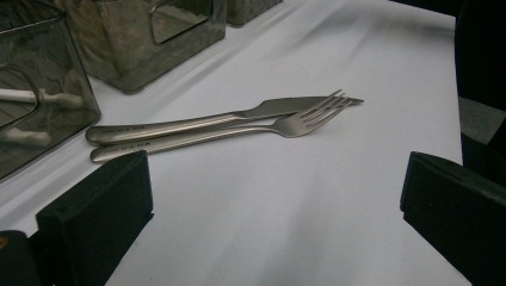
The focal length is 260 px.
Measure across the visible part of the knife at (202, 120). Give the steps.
Real size ≈ 18.2 cm
Edges: (87, 138), (316, 103)
Apparent size = √((316 − 87)² + (138 − 103)²) = 232 px
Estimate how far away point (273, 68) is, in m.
0.272
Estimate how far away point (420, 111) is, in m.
0.247
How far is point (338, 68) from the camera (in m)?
0.286
